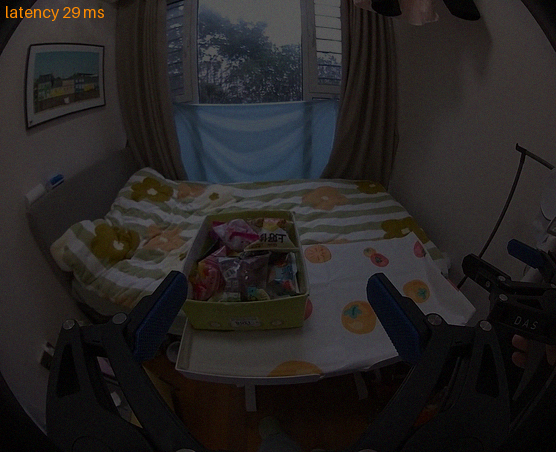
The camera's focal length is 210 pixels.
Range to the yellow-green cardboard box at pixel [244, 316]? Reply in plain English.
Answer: Its depth is about 38.5 centimeters.
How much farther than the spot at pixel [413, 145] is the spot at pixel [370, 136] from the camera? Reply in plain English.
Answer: Something like 32.4 centimeters.
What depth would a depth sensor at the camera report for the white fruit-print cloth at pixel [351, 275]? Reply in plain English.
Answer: 57.4 centimeters or so.
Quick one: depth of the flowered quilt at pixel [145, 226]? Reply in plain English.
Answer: Looks like 105.9 centimeters.
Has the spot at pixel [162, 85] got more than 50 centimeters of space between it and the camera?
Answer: yes
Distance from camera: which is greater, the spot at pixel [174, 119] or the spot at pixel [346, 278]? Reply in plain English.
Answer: The spot at pixel [174, 119], it's more distant.
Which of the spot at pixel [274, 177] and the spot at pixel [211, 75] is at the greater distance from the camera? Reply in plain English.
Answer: I think the spot at pixel [274, 177].
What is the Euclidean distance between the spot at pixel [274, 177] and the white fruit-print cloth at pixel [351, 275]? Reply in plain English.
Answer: roughly 132.6 centimeters
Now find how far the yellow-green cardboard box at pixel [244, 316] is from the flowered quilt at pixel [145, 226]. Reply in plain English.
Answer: ~97.3 centimeters
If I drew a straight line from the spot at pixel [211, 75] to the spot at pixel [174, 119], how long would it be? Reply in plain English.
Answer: I'd say 45.7 centimeters.
